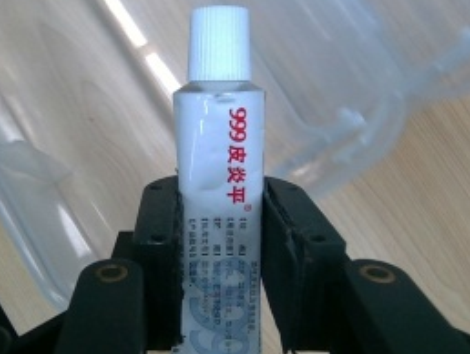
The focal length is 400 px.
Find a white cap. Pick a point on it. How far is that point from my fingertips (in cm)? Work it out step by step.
Where the fingertips would meet: at (216, 207), depth: about 11.2 cm
White cap: at (219, 46), depth: about 9.4 cm
Ahead = object depth - fingertip depth = 9.4 - 11.2 = -1.8 cm
Right of the fingertips: about -0.1 cm
Down from the fingertips: about -3.9 cm
Total distance = sqrt(ahead^2 + right^2 + down^2) = sqrt((-1.8)^2 + (-0.1)^2 + (-3.9)^2) = 4.3 cm
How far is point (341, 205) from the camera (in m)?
0.276
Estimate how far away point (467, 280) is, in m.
0.268
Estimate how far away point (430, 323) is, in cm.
6.0
